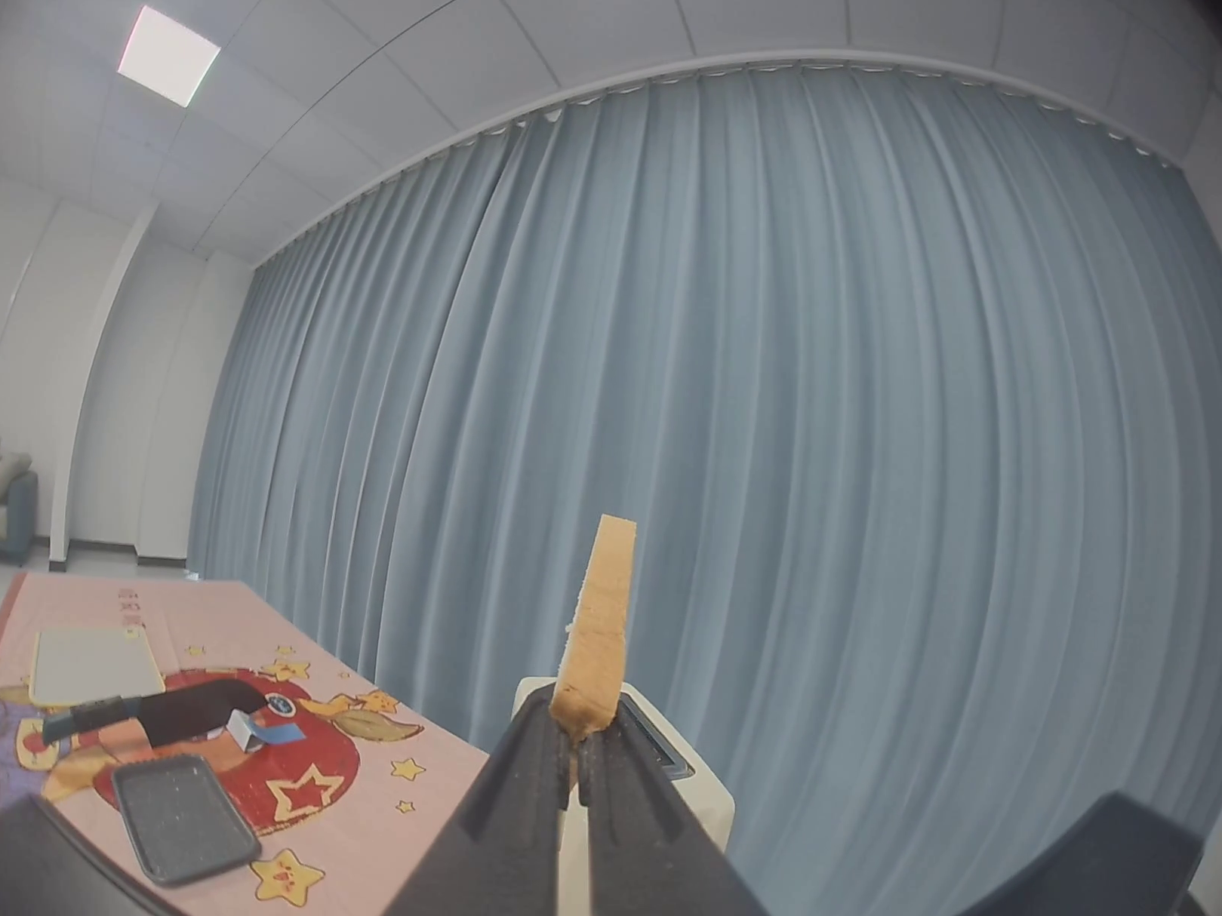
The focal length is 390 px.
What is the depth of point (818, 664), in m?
0.701
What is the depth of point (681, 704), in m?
0.810
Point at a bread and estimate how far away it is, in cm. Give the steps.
Position in the image: (598, 623)
Endpoints: (570, 626), (625, 639)
Span in pixels = √((625 - 570)² + (639 - 626)²) = 57 px
Actual span ≈ 1.3 cm
Distance = focal length × actual span / span in pixels = 390 × 1.3 / 57 = 8.9 cm
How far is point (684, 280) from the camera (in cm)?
91.9
